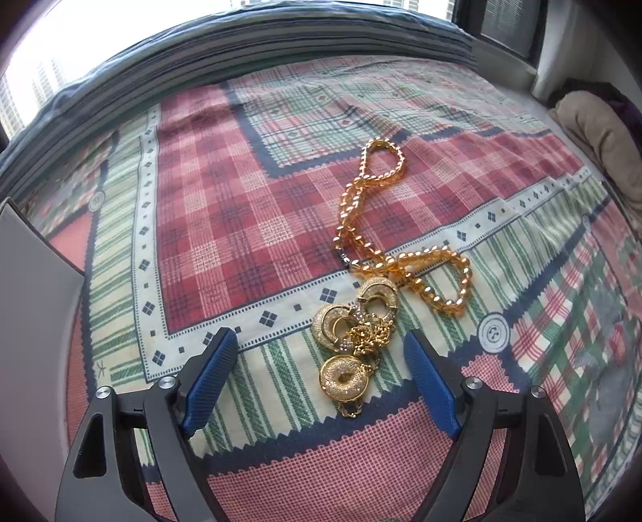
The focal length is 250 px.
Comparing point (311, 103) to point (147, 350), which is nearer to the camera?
point (147, 350)

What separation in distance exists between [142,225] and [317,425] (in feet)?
0.587

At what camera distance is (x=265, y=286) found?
131 mm

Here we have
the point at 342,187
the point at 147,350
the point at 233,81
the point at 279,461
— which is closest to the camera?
the point at 279,461

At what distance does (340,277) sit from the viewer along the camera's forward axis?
0.438 ft

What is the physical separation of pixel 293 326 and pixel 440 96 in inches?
13.83

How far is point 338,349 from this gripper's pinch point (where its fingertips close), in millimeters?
23

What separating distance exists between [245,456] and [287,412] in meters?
0.032

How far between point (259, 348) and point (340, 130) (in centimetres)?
19.4

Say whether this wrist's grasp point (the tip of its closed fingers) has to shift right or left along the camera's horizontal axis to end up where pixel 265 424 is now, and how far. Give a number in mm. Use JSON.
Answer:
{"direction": "left", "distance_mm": 25}

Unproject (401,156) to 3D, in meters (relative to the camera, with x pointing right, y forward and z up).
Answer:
(0.066, 0.177, 0.087)

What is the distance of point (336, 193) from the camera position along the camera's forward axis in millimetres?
163

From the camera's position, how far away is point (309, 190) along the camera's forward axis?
0.165 metres

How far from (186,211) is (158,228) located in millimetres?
25

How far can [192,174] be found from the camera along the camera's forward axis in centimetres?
17.8

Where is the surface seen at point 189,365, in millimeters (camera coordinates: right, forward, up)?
(-49, 80, -38)

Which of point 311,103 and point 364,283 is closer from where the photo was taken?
point 364,283

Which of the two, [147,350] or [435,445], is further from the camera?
[147,350]

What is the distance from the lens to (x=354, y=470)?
8.5cm

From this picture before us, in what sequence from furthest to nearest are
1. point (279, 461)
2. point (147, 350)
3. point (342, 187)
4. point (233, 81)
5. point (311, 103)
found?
point (233, 81), point (311, 103), point (342, 187), point (147, 350), point (279, 461)

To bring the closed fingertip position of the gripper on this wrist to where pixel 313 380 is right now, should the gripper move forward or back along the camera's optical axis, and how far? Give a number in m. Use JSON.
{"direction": "back", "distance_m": 0.023}

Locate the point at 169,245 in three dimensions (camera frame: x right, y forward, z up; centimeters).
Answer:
(-9.9, 14.4, 1.4)

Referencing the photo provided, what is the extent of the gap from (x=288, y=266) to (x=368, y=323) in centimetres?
5.3

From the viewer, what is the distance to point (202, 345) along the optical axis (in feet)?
0.375

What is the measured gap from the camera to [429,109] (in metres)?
0.232

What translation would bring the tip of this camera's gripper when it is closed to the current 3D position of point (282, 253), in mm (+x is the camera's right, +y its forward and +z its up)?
(-21, 10, 42)

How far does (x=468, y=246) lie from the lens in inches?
5.53
